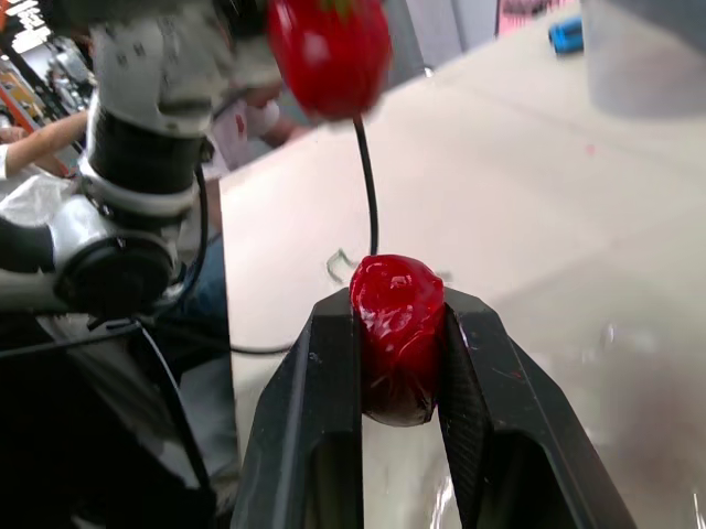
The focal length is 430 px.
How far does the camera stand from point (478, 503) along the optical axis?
2.51 inches

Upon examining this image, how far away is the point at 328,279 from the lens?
1.331ft

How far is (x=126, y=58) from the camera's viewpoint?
0.203 m

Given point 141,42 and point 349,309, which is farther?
point 141,42

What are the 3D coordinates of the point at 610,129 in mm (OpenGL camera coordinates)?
(249, 131, -409)

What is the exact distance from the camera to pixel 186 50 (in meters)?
0.200

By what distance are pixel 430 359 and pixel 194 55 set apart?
0.193m

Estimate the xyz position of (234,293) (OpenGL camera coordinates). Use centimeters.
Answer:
(-12.6, -3.0, -46.4)

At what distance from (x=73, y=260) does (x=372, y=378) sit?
0.238m

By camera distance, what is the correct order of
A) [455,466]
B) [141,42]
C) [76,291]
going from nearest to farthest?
[455,466]
[141,42]
[76,291]

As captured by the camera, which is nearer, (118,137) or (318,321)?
(318,321)

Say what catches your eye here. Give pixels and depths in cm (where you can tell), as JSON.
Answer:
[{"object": "stem", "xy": [339, 6]}, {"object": "gripped cherry", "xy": [397, 330], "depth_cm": 7.5}, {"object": "hanging cherry", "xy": [329, 51]}]

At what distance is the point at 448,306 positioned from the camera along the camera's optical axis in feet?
0.259

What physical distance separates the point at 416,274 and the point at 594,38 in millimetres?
458

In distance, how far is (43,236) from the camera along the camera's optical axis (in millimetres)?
254

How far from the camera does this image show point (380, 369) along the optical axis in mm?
75

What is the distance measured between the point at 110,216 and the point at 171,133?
6.5cm

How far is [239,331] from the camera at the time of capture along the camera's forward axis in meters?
0.408
